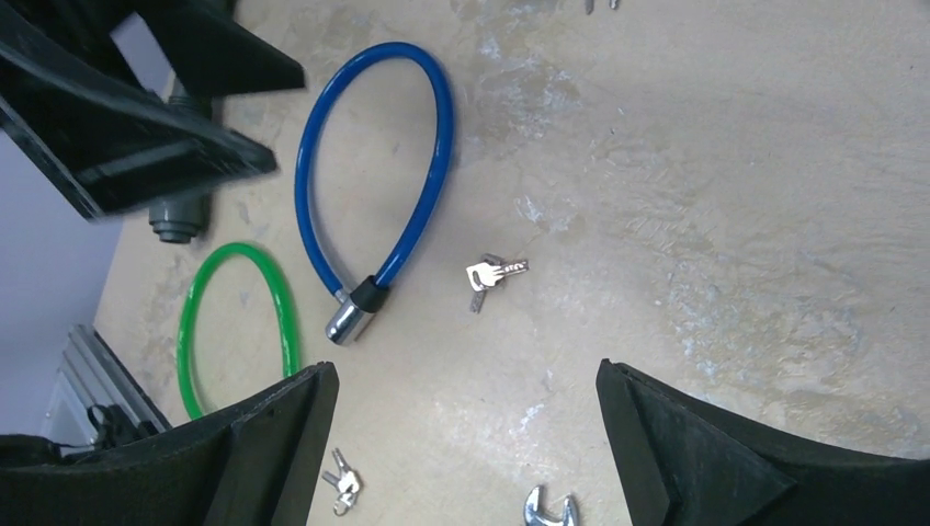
Query: How far must you still advance to be level with the keys located at (348, 482) in mm? Format: JSON
Result: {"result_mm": 54}
Query: Operator check: the keys located at (348, 482) left or right of TCP? Format: JSON
Result: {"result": "left"}
